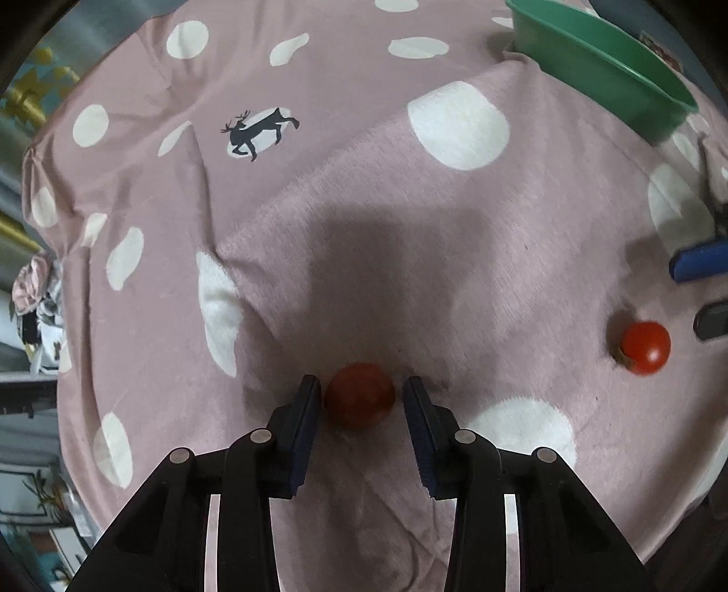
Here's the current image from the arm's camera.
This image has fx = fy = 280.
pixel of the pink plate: no pink plate visible
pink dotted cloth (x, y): [410, 205]
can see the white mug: N
